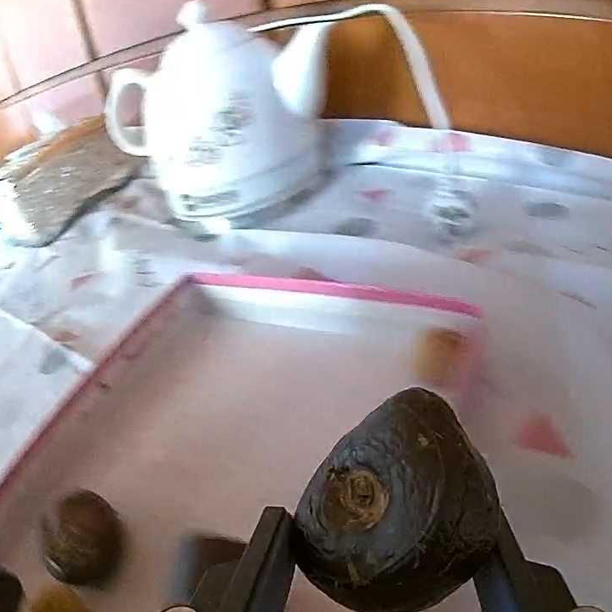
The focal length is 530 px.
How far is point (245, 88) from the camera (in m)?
0.34
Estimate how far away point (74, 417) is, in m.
0.24
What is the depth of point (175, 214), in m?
0.43
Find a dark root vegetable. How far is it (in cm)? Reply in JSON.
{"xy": [399, 513], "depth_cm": 9.7}
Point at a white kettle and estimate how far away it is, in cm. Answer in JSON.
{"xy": [229, 105], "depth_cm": 34.4}
